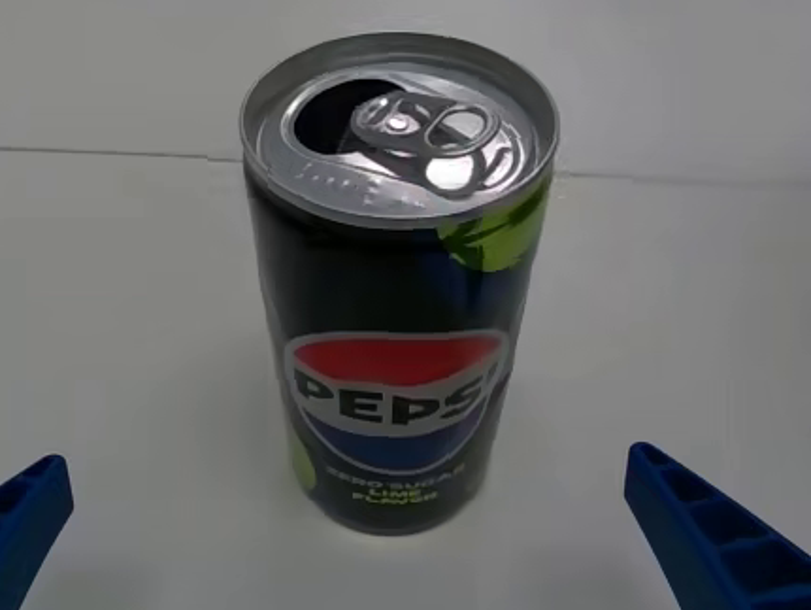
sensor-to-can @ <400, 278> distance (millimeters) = 115
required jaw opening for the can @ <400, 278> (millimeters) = 49
